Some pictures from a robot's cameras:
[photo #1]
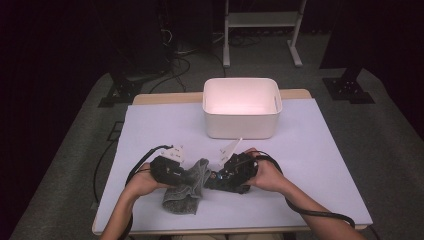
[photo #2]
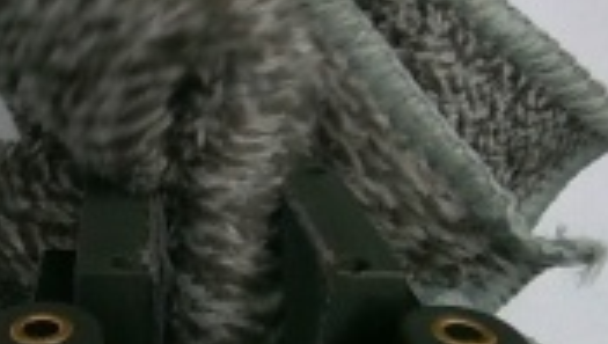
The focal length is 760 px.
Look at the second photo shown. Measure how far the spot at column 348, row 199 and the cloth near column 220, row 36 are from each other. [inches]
1.0
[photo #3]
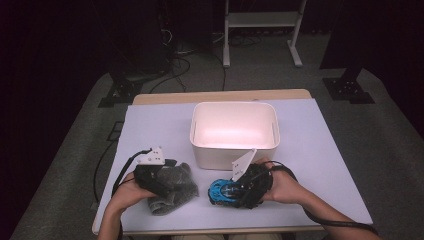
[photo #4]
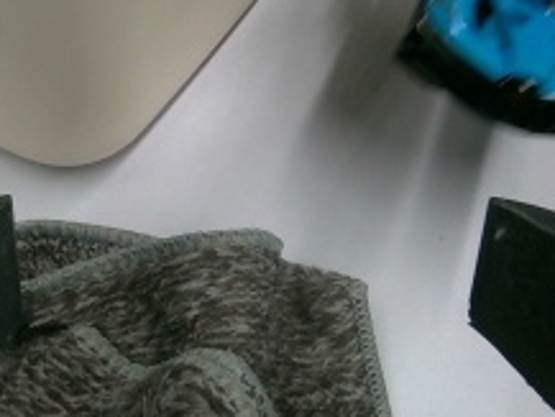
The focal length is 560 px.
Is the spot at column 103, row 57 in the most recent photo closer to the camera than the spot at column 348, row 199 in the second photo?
No
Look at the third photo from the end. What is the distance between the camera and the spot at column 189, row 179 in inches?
3.6
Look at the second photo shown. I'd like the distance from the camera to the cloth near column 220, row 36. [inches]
3.5
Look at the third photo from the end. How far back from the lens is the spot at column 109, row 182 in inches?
3.7
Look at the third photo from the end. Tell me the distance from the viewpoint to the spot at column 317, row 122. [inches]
3.9
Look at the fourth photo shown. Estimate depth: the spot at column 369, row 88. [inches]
9.9
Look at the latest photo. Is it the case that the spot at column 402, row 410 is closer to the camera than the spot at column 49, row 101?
No
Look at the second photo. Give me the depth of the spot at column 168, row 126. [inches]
3.6
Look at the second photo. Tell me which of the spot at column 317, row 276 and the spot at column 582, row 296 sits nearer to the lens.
spot at column 317, row 276
